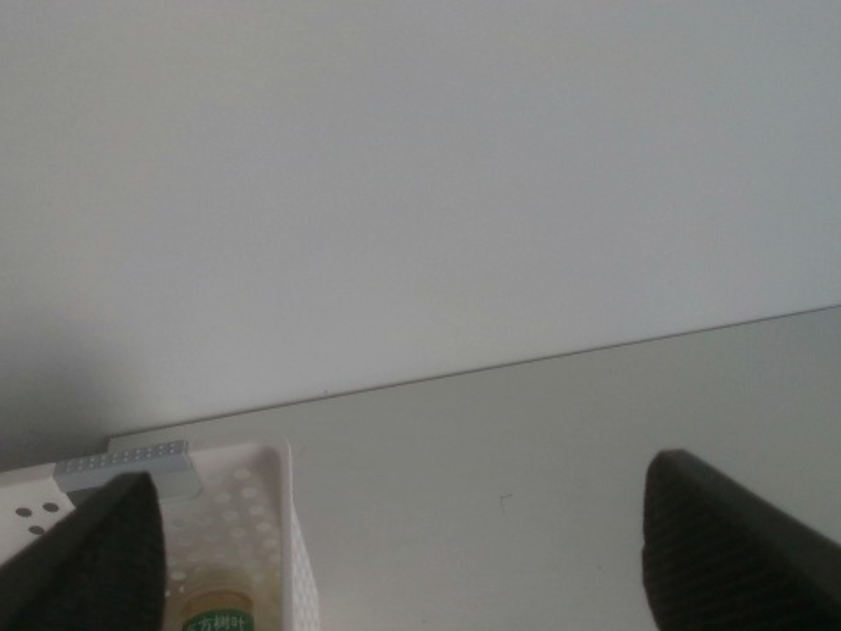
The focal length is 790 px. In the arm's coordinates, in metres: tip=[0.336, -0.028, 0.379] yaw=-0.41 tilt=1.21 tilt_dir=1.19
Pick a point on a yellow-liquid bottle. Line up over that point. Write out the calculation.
Yellow-liquid bottle: pixel (219, 603)
Going straight down, the gripper lands: below the image
Gap right in the image ≈ -0.137 m
Gap up in the image ≈ 0.174 m
Image right, in the arm's axes = (cos(yaw), sin(yaw)) = (cos(-0.41), sin(-0.41)) = (0.917, -0.399)
Image up, in the arm's axes = (-sin(yaw), cos(yaw)) = (0.399, 0.917)
Move = gap right × image right + gap up × image up = -0.137 × (0.917, -0.399) + 0.174 × (0.399, 0.917) = (-0.056, 0.214) m
New position = tip + move = (0.336, -0.028) + (-0.056, 0.214) = (0.280, 0.186) m
Length of the move = √((-0.056)² + 0.214²) = 0.221 m
Lined up already (within 0.02 m)? 0.221 ≥ 0.02, so no
